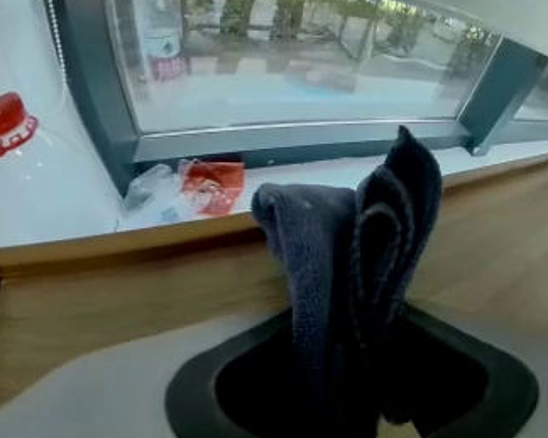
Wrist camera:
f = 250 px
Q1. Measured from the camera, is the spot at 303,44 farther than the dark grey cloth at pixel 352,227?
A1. Yes

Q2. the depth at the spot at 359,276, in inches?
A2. The camera is 3.1 inches from the spot at 359,276.

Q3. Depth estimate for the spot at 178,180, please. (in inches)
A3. About 19.0 inches from the camera.

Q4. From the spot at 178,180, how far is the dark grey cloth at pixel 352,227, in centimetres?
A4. Straight line: 45.3 centimetres.

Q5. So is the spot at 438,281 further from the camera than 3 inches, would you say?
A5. Yes

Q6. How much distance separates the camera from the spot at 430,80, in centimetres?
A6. 53.8 centimetres or so.

